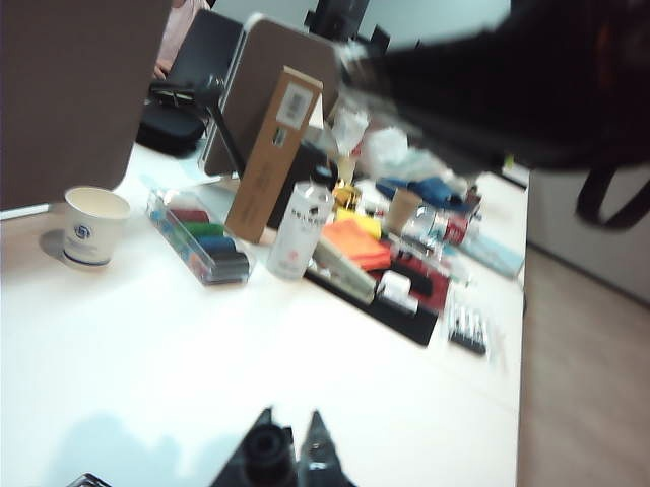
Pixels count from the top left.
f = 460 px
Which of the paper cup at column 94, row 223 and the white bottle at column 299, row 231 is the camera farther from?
The white bottle is more distant.

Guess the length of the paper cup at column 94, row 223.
Around 9.8 cm long.

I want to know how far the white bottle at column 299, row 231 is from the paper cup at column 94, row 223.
approx 27.9 cm

